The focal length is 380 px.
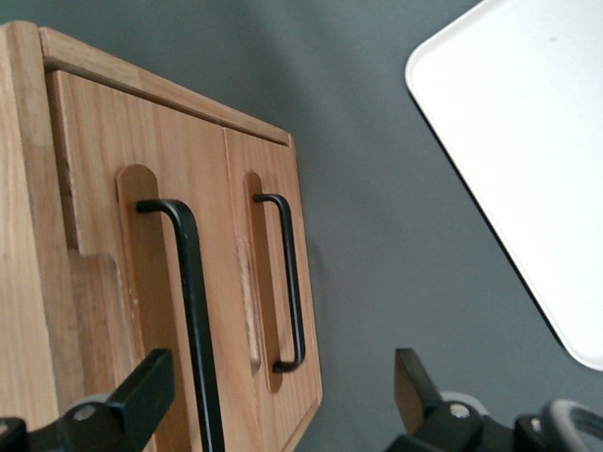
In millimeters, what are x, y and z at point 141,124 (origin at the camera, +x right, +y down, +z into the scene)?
(-97, -62, 227)

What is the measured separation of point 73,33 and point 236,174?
0.472 m

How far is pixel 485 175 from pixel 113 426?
0.405 metres

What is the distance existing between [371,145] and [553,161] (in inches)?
7.39

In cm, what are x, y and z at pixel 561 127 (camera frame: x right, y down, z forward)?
(26.1, -9.9, 37.4)

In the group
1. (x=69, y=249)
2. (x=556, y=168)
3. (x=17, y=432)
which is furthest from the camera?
(x=556, y=168)

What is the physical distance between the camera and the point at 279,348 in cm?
37.0

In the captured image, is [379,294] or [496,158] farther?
[379,294]

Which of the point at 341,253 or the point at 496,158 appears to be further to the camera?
the point at 341,253

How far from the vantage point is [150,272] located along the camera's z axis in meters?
0.217

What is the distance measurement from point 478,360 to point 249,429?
26.7cm

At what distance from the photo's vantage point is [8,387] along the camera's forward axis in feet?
0.575

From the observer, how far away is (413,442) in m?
0.078

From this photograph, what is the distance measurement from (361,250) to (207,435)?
29.3cm

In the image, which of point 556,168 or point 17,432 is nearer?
point 17,432

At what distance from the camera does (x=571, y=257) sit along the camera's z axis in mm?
379

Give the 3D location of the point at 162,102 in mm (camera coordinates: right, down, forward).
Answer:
(-94, -83, 253)

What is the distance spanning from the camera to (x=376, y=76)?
0.433m

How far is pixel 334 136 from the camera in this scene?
18.00 inches

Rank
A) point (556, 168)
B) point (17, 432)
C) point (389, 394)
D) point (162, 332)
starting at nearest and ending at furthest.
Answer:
point (17, 432)
point (162, 332)
point (556, 168)
point (389, 394)

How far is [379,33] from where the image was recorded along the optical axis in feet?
1.404

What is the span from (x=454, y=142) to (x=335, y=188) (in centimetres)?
14.4

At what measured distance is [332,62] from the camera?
17.72 inches
